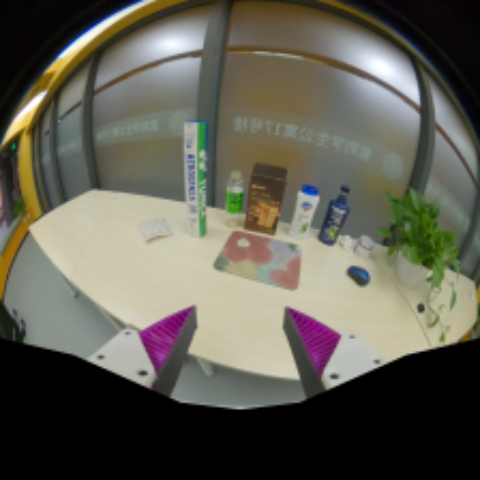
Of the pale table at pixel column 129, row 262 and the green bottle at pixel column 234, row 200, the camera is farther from the green bottle.
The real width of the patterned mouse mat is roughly 25 centimetres.
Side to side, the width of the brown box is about 11 centimetres.
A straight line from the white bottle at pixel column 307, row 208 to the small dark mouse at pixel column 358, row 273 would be 28 centimetres long.
